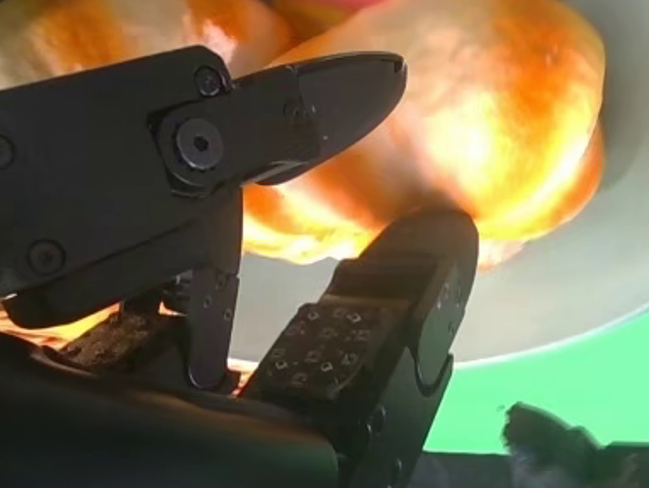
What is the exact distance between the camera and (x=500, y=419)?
0.609 meters

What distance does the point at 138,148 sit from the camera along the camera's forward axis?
0.109 metres

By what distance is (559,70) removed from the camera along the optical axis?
0.448 feet

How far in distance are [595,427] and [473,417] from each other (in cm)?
11.7

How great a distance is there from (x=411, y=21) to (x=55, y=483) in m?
0.112

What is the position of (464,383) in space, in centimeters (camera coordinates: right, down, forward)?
(11.5, 11.4, 53.3)

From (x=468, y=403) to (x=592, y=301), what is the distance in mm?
409

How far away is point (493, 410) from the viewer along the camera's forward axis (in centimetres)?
58.4

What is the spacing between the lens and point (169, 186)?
113 mm

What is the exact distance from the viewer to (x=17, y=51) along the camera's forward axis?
0.144 m

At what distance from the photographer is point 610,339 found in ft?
1.397

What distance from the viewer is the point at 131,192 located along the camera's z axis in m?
0.108

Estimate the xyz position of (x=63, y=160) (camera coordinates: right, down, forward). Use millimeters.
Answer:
(-39, -12, 101)

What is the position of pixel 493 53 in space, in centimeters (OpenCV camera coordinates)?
(3.4, -3.8, 13.5)

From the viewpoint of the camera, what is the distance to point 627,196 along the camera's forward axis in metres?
0.178
